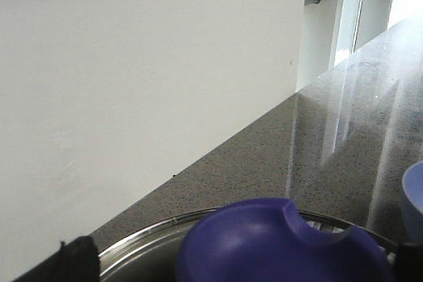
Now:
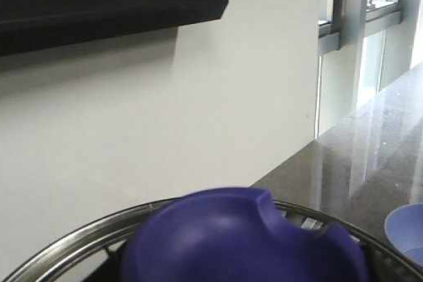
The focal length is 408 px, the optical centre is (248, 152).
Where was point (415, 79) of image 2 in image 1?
[401, 33]
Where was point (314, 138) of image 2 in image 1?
[296, 90]
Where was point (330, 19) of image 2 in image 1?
out of view
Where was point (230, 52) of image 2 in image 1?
out of view
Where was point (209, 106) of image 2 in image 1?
[171, 28]
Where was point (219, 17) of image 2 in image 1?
out of view
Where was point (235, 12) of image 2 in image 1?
out of view
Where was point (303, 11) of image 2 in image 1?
out of view
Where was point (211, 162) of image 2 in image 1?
[174, 106]
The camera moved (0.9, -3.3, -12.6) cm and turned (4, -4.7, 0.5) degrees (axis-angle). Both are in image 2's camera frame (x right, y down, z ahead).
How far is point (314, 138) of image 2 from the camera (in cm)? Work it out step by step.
In image 1: (296, 90)
Lens distortion: small
Corrected for the turn = (296, 90) rotated by (-4, 4.7, -0.5) degrees = (329, 118)
Parallax in y = 118 - 138 = -20 px
Pixels from centre = 118 - 152 = -34 px
Depth = (focal length · move down - pixels from centre · move ahead) / parallax = (408 · (-3.3) - (-34) · (-12.6)) / (-20) = (-1346.4 - 428.4) / (-20) = -1774.8 / (-20) = 88.7 cm
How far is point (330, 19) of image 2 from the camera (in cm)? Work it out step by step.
In image 1: out of view, so can't triangulate
Estimated depth ≈ 154.1 cm
